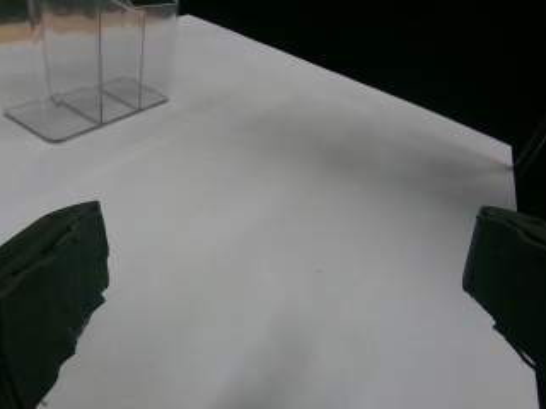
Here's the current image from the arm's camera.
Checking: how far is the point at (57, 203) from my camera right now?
~21.0 cm.

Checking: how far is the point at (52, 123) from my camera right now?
~24.4 cm.

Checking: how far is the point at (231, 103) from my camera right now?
~37.3 cm.

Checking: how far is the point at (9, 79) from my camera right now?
~24.1 cm.

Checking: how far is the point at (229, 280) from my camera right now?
~20.2 cm.

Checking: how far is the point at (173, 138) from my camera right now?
~29.6 cm.

